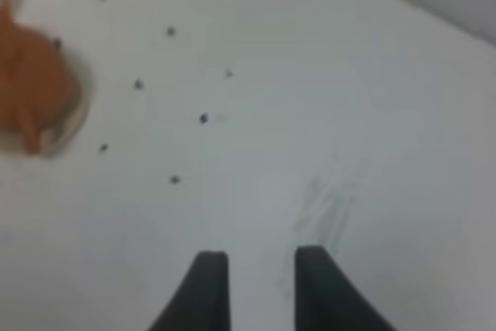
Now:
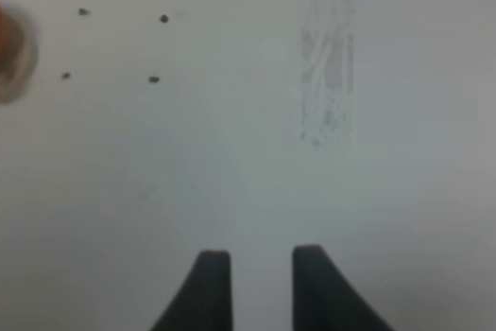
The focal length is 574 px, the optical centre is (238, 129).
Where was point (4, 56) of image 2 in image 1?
[58, 113]
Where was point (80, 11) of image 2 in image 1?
[136, 84]
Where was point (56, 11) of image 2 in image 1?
[115, 76]
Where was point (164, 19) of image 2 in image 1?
[204, 118]
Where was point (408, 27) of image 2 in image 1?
[405, 205]
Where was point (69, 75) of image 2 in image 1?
[107, 147]
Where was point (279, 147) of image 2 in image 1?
[256, 283]
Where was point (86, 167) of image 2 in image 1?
[93, 246]
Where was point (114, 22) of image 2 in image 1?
[162, 105]
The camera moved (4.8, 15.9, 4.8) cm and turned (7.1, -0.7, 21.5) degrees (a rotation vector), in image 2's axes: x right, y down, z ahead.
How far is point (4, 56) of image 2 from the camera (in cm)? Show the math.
Same point in image 1: (58, 113)
Lens distortion: small
Without the rotation = (58, 113) rotated by (-7.1, 0.7, -21.5) degrees = (84, 249)
Parallax in y = 249 − 56 = 193 px
Pixels from centre = 249 − 129 = 120 px
Depth = (focal length × move down − pixels from centre × move ahead) / parallax = (574 × 15.9 − 120 × 4.8) / 193 = (9126.6 − 576) / 193 = 8550.6 / 193 = 44.3 cm
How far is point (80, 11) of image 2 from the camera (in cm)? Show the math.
Same point in image 1: (136, 84)
Lens distortion: small
Without the rotation = (136, 84) rotated by (-7.1, 0.7, -21.5) degrees = (147, 193)
Parallax in y = 193 − 11 = 182 px
Pixels from centre = 193 − 129 = 64 px
Depth = (focal length × move down − pixels from centre × move ahead) / parallax = (574 × 15.9 − 64 × 4.8) / 182 = (9126.6 − 307.2) / 182 = 8819.4 / 182 = 48.5 cm
